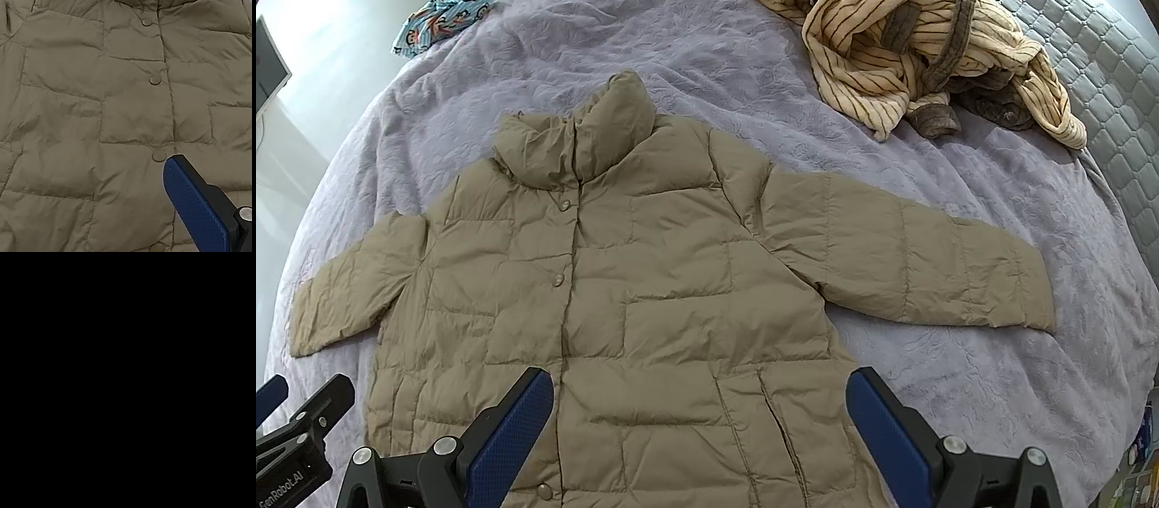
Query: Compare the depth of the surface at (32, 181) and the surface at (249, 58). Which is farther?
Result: surface at (249, 58)
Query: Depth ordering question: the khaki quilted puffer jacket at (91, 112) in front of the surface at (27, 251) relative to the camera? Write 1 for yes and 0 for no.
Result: 0
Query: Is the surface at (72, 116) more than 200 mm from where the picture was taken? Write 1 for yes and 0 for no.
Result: 1
